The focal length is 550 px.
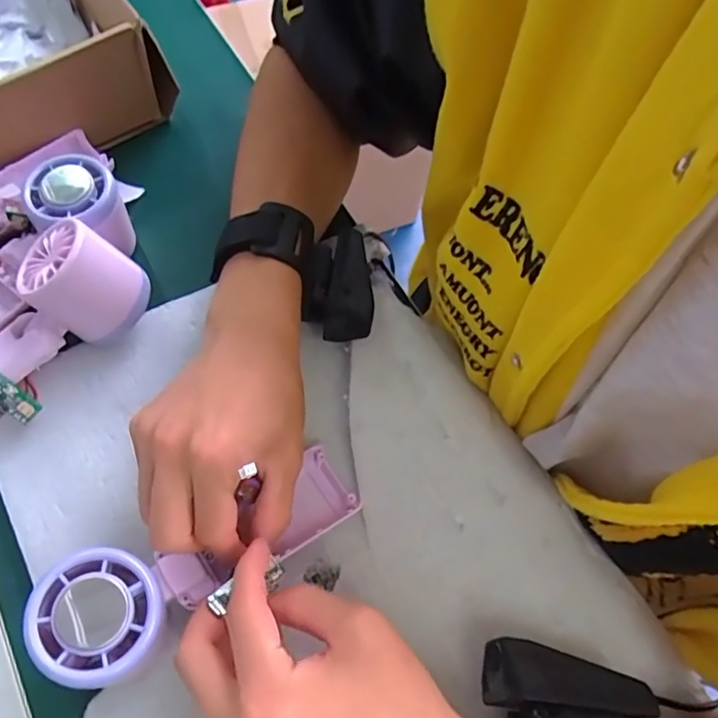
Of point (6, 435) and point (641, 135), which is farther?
point (6, 435)

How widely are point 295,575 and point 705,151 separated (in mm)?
244

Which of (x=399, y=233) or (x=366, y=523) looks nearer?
(x=366, y=523)

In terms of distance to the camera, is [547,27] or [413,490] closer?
[547,27]

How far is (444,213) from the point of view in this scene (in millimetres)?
334

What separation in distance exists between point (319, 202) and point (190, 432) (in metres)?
0.199

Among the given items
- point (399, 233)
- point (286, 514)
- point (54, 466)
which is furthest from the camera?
point (399, 233)

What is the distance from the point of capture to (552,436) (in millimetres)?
298

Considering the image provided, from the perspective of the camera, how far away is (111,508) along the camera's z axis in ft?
0.930

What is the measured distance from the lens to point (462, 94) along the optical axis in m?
0.264

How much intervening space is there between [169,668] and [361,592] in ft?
0.349

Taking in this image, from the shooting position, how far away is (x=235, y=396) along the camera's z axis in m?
0.242

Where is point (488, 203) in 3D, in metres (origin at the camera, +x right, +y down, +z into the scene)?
(0.058, -0.070, 0.275)

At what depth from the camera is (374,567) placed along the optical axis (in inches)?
11.19

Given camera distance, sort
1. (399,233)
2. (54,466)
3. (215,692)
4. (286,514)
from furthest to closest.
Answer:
1. (399,233)
2. (54,466)
3. (286,514)
4. (215,692)

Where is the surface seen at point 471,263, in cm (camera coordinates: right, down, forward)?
(5.6, -4.7, 29.6)

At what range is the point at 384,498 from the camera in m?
0.294

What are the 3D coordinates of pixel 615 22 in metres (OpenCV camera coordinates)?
(0.087, -0.114, 0.216)

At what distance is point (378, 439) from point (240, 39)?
1195mm

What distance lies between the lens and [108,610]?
0.696ft

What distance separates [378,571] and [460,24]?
0.833ft

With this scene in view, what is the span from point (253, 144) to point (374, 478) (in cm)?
21.8

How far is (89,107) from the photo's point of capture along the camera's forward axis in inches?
15.17
